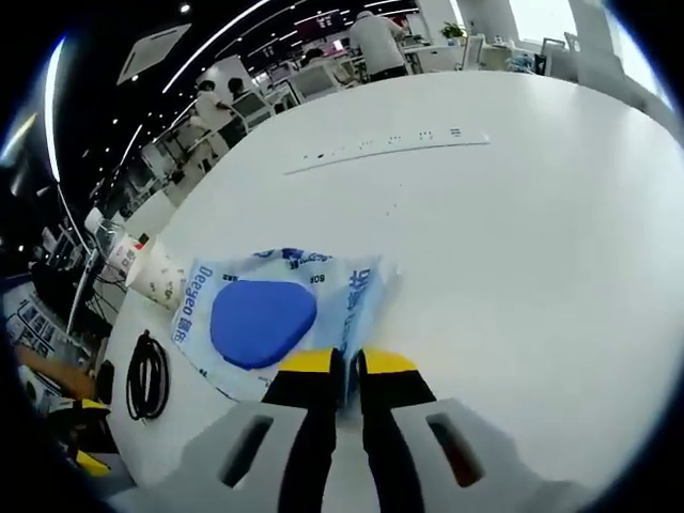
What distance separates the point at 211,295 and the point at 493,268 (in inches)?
9.52

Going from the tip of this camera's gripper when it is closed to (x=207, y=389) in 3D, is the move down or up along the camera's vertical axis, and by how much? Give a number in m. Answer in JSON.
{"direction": "down", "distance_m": 0.060}

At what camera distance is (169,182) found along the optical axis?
3.787 m

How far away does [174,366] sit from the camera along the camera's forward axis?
16.6 centimetres

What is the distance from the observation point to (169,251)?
0.351 meters

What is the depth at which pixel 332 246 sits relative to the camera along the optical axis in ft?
0.615

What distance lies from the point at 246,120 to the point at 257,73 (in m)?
1.019

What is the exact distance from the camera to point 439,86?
1.345 ft

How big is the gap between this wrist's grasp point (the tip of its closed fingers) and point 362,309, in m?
0.022

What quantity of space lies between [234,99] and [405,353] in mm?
2966

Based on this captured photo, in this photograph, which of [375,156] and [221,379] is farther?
[375,156]

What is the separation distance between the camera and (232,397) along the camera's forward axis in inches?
4.62

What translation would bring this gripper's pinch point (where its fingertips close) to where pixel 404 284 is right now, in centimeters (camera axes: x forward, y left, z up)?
(1.4, -2.7, 3.5)

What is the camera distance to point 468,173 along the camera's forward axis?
7.25 inches

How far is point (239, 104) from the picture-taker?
2.068 metres

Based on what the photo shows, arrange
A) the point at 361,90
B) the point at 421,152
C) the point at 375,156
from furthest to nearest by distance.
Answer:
the point at 361,90 → the point at 375,156 → the point at 421,152

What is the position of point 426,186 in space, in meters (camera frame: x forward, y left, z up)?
(0.193, -0.075, 0.061)

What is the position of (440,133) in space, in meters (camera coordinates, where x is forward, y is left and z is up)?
(0.248, -0.125, 0.157)

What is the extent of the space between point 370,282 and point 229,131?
3551mm

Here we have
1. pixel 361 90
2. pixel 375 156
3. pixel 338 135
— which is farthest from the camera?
pixel 361 90

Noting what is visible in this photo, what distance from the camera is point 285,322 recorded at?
0.142m

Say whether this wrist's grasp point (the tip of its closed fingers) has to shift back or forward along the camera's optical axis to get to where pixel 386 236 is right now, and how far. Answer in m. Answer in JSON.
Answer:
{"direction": "forward", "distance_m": 0.045}

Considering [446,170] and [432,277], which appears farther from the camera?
[446,170]

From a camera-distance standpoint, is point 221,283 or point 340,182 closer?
point 221,283

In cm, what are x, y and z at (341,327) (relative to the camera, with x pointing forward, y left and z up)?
(13.0, 0.2, -4.5)

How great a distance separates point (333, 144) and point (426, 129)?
0.478ft

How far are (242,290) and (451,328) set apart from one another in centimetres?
16.3
